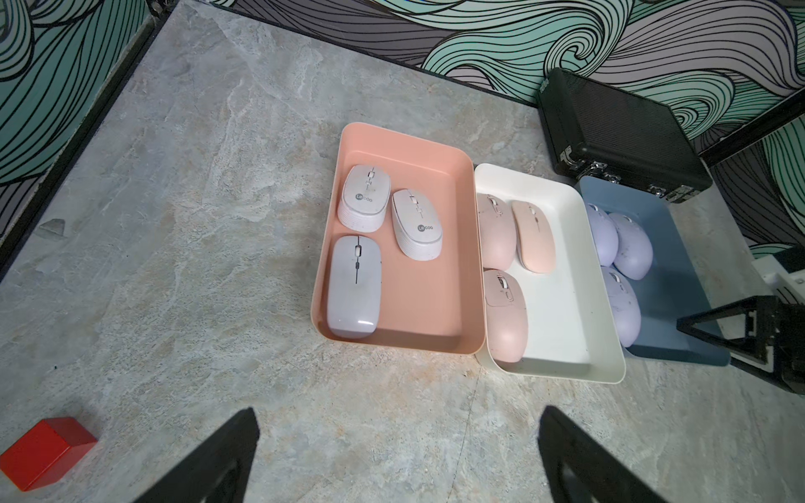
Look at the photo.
Test: the white mouse located at 353,290 width greater than 30 mm? (yes/no)
yes
how long the white mouse located at 353,290 is (mm)? Tell me briefly.
Probably 107 mm.
Of the blue tray and the white mouse located at 353,290, which lies nearer to the camera? Tell me briefly.
The closer one is the white mouse.
